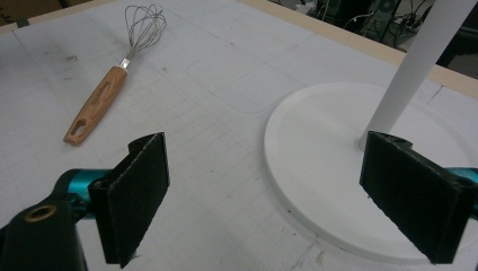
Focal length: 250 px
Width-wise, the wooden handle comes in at two centimetres.
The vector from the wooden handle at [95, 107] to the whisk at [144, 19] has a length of twenty-six centimetres.
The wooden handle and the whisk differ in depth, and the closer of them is the wooden handle.
